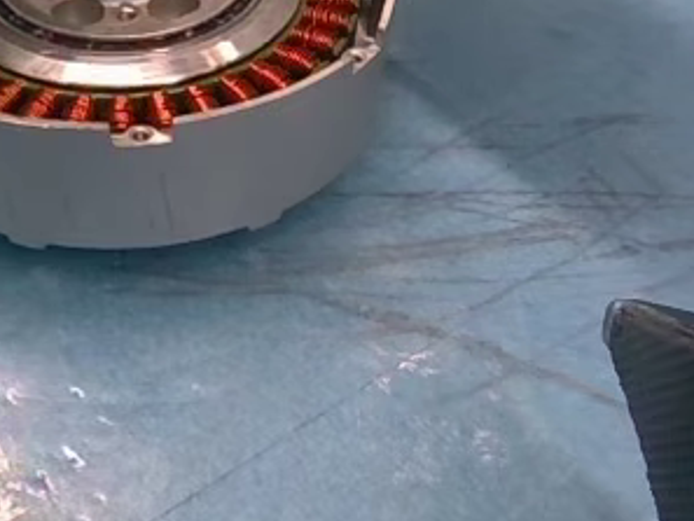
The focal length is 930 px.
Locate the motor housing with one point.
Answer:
[122, 169]

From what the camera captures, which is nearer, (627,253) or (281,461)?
(281,461)

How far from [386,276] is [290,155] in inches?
1.05

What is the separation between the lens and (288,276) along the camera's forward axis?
0.14m

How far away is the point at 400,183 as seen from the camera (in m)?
0.16

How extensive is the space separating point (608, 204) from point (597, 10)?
5.6 centimetres

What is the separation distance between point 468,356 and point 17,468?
6.6 centimetres

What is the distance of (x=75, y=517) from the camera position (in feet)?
0.38

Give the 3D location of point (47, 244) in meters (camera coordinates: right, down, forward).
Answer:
(-0.043, -0.002, 0.130)

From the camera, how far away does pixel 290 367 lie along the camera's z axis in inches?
5.32

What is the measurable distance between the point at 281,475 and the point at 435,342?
32 mm

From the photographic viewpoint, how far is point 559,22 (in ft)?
0.64

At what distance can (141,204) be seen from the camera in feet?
0.41

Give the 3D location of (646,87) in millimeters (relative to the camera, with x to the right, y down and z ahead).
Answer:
(56, -33, 185)

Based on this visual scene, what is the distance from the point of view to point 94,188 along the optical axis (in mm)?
122

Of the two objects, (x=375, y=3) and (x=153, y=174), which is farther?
(x=375, y=3)

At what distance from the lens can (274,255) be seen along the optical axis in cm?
14.8
